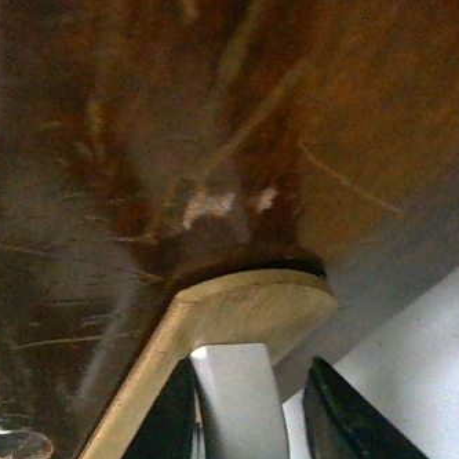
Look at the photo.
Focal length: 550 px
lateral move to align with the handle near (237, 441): Right: 0.1cm.
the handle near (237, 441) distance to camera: 8.9cm.
